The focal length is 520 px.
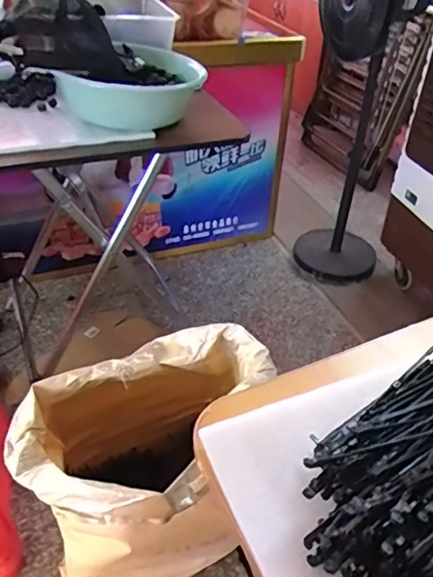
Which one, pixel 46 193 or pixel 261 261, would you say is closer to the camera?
pixel 46 193

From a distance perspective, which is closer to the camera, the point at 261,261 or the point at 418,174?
the point at 418,174

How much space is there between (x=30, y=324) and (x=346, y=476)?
133.1 centimetres

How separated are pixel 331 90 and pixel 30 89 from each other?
5.885 ft

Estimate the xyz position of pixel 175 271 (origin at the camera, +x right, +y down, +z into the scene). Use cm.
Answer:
(-14.1, -5.7, 178.2)

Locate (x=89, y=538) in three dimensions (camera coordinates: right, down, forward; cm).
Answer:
(-20.4, 40.2, 83.0)

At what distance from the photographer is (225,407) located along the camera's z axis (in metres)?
0.47

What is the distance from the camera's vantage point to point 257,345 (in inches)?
31.38

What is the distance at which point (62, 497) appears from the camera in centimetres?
63.5

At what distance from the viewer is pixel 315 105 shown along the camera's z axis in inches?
98.98

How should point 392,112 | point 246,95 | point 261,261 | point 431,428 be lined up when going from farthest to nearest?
point 392,112
point 261,261
point 246,95
point 431,428

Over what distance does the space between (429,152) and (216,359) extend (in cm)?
97.0

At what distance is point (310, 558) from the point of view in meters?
0.36

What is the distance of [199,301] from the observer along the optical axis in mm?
1626

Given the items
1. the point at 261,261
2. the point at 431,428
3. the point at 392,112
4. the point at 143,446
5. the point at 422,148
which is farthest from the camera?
the point at 392,112

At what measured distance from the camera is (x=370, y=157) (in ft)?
7.37

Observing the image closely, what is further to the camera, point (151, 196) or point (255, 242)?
point (255, 242)

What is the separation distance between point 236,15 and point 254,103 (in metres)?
0.26

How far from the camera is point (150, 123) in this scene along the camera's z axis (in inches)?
40.18

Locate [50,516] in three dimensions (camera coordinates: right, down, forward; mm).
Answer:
(-362, 498, 1133)

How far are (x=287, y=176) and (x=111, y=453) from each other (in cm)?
149.8

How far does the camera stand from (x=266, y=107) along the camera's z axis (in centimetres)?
168.0

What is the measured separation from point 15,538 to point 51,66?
3.031 ft
